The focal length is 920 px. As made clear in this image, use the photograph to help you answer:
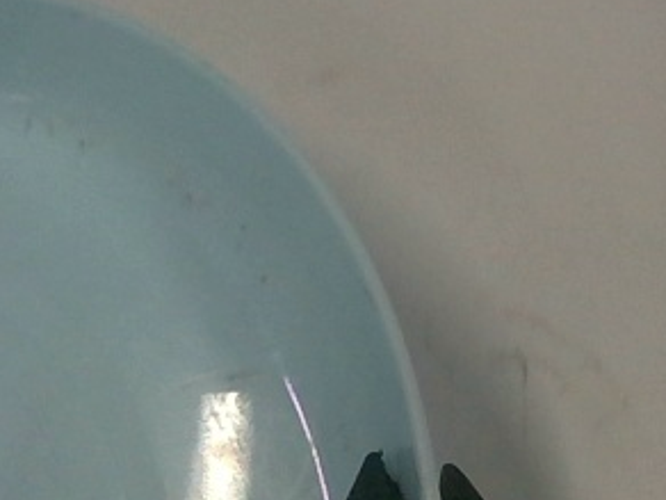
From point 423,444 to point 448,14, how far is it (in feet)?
0.33

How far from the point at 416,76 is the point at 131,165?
5.5 centimetres

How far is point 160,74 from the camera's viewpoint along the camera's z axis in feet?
0.40

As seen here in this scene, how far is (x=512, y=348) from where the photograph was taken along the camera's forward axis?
136mm

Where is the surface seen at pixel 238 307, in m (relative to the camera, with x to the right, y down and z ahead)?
(-0.013, 0.008, 0.121)

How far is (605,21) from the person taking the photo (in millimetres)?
161

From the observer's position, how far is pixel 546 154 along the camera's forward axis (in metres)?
0.15

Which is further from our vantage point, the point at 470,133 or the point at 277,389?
the point at 470,133

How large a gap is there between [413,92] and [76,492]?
8.7cm

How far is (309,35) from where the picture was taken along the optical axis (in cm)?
16.9

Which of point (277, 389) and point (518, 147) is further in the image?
point (518, 147)

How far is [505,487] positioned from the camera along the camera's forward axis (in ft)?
0.41

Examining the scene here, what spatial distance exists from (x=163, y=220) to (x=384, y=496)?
0.193ft

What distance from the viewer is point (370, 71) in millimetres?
163

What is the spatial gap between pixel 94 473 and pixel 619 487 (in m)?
0.07

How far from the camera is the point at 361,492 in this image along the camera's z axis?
87mm

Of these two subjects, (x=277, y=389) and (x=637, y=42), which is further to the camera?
(x=637, y=42)

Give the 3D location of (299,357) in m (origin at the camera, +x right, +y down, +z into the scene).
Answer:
(-0.004, 0.014, 0.117)

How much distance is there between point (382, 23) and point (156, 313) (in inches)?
2.94

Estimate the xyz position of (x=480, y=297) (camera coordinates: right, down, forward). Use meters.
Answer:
(0.022, 0.007, 0.140)

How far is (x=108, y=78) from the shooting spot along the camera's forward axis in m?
0.13
